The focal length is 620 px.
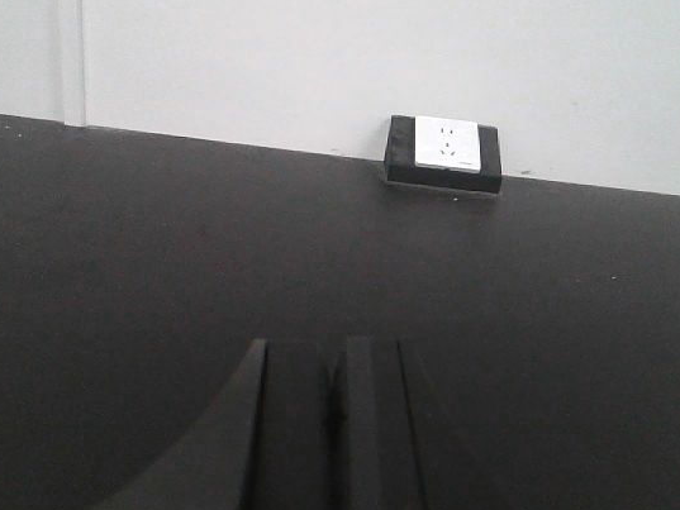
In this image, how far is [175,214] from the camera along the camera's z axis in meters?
0.62

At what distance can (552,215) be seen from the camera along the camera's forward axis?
75.0 centimetres

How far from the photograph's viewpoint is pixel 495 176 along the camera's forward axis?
79.1 cm

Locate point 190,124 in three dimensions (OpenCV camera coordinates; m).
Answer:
(-0.206, -0.180, 0.852)

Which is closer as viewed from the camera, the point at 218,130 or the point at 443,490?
the point at 443,490

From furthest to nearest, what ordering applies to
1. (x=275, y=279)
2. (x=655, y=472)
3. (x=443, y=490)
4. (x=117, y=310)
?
(x=275, y=279) → (x=117, y=310) → (x=655, y=472) → (x=443, y=490)

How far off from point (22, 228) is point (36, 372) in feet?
0.71

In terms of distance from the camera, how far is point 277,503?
81 millimetres

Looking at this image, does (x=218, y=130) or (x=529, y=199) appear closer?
(x=529, y=199)

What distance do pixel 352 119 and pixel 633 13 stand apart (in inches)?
14.80

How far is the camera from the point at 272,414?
0.313 ft

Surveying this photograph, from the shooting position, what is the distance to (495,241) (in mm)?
659

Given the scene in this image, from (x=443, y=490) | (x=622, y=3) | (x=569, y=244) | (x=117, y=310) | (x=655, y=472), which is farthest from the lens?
(x=622, y=3)

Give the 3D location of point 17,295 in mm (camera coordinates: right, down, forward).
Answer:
(-232, 29, 453)

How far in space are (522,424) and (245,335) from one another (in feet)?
0.63

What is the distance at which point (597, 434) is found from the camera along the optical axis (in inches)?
15.69

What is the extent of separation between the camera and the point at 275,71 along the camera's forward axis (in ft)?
2.69

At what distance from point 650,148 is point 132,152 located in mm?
689

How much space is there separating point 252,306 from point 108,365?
11.8 cm

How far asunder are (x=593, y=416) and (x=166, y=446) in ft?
0.87

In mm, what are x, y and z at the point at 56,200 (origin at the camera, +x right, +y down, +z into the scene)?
(-279, -54, 614)

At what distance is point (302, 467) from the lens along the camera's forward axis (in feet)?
0.28

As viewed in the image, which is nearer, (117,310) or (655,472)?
(655,472)
